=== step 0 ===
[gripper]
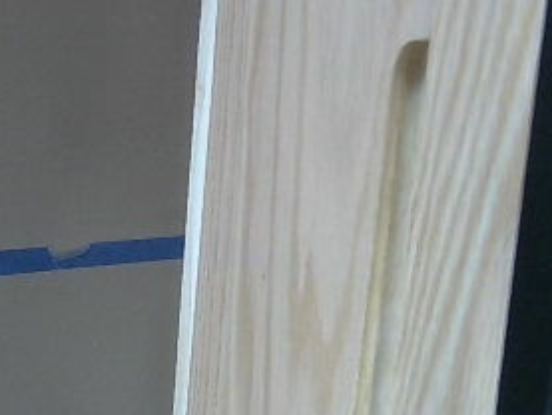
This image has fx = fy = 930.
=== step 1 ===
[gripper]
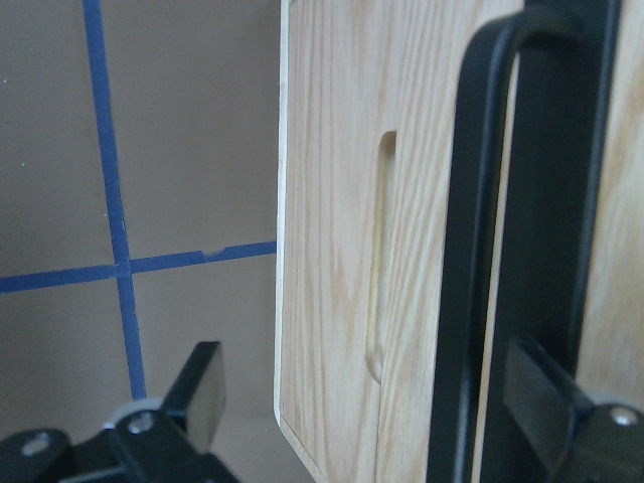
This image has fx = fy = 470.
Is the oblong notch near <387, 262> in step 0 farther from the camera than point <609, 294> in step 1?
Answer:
Yes.
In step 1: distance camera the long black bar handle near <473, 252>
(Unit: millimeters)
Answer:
128
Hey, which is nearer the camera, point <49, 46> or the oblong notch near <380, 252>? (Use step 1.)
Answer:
oblong notch near <380, 252>
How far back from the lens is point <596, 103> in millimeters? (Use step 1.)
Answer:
127
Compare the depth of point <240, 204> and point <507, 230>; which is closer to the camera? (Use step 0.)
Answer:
point <507, 230>
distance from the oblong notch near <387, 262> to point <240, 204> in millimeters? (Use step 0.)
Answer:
96
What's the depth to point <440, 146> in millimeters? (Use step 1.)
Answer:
187
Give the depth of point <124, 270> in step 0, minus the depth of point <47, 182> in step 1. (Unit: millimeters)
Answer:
86
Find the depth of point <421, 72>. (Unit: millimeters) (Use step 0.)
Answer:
245
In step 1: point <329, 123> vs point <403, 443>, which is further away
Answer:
point <329, 123>
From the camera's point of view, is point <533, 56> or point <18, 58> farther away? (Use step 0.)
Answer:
point <18, 58>
